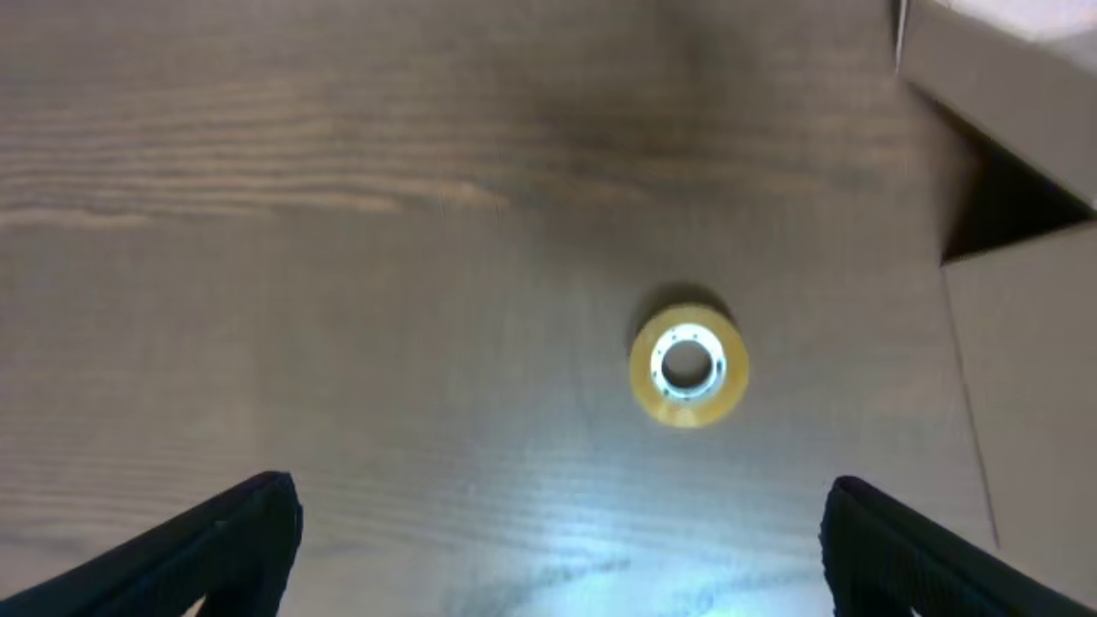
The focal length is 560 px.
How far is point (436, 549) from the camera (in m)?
0.291
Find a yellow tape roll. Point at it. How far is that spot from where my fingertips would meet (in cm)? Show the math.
Where the fingertips would meet: at (547, 506), depth ≈ 9.5 cm
Yellow tape roll: at (691, 405), depth ≈ 25.9 cm
Ahead = object depth - fingertip depth = 25.9 - 9.5 = 16.4 cm
Right of the fingertips ≈ 6.6 cm
Down from the fingertips ≈ 1.1 cm
Straight-line distance = sqrt(ahead^2 + right^2 + down^2) = sqrt(16.4^2 + 6.6^2 + 1.1^2) = 17.7 cm
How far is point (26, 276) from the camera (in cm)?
33.8
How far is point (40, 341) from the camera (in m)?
0.334
